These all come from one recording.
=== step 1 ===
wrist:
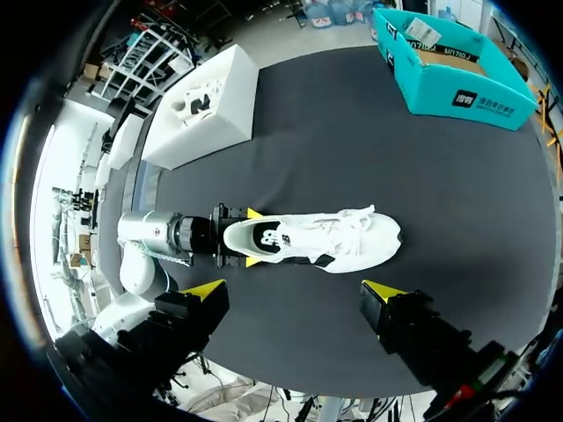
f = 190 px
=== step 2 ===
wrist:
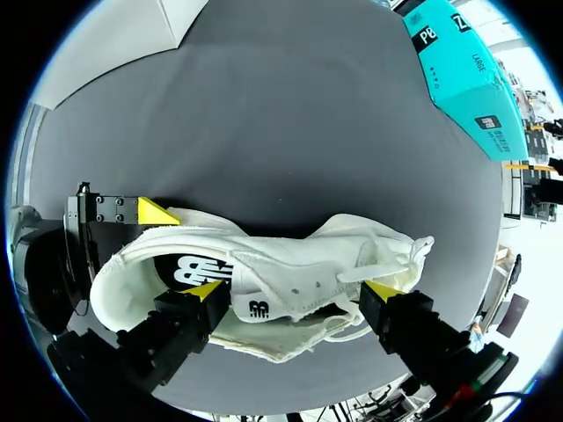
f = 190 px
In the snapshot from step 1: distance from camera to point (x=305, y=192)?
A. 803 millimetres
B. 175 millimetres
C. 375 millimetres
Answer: C.
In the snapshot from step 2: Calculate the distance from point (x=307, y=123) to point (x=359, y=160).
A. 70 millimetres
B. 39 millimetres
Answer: A.
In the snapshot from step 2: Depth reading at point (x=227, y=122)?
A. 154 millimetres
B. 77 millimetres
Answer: A.
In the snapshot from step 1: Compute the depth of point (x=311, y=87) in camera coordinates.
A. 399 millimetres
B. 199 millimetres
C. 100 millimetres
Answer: A.
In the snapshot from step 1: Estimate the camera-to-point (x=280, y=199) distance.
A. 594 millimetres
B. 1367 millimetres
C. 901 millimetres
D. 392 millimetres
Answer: D.
